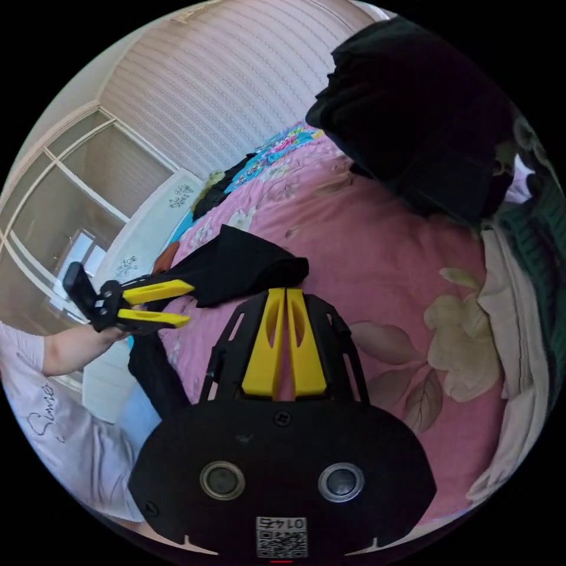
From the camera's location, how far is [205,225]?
2.199ft

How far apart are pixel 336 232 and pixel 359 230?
0.031 meters

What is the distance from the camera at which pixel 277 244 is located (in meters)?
0.258

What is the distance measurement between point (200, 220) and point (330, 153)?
79.2 centimetres

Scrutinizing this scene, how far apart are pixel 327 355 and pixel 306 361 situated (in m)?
0.010

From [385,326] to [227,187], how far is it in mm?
1231

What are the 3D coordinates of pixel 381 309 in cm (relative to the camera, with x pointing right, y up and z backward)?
(8.6, -1.7, -12.9)

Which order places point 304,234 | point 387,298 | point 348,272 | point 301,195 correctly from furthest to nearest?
point 301,195 > point 304,234 > point 348,272 > point 387,298

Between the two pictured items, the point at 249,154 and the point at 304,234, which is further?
the point at 249,154

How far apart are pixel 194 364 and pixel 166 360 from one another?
0.152 m

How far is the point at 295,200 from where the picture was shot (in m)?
0.303

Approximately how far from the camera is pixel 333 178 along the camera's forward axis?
0.268m

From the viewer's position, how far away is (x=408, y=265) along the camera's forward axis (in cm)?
12.8

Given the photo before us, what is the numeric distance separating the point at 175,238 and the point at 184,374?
1.497 m

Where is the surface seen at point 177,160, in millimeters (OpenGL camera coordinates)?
(-1337, 1620, -1441)

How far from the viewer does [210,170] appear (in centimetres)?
163.7

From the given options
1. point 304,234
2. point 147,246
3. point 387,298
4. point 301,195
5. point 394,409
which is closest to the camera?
point 394,409

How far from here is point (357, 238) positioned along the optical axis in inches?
6.91

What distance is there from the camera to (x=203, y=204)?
39.95 inches

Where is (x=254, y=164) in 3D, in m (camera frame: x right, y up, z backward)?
(-0.183, 0.782, -0.863)

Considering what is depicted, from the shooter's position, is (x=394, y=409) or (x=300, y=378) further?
(x=394, y=409)

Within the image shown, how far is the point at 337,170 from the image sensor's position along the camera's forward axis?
275 millimetres
